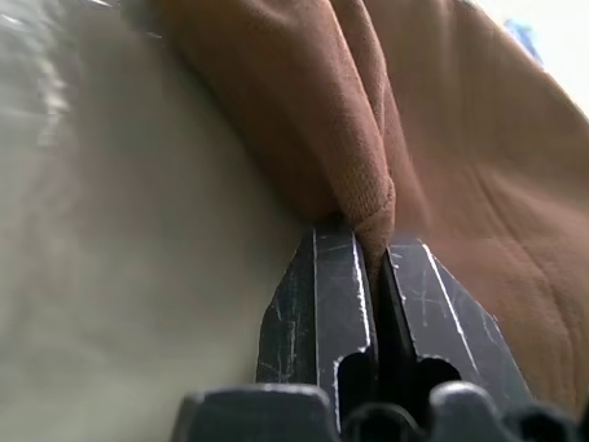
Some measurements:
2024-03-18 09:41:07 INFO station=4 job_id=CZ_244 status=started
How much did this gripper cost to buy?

Can't tell from the photo

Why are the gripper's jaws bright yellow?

They aren't; they're black

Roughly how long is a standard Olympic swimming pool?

50 metres

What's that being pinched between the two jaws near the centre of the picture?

A piece of brown fabric

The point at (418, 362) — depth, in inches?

About 2.5 inches.

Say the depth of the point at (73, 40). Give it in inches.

4.5 inches.

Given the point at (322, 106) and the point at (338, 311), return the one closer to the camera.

It looks like the point at (338, 311) is nearer.

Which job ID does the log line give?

The log line gives the job ID as CZ_244.

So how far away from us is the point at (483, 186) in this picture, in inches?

About 5.8 inches from the camera.

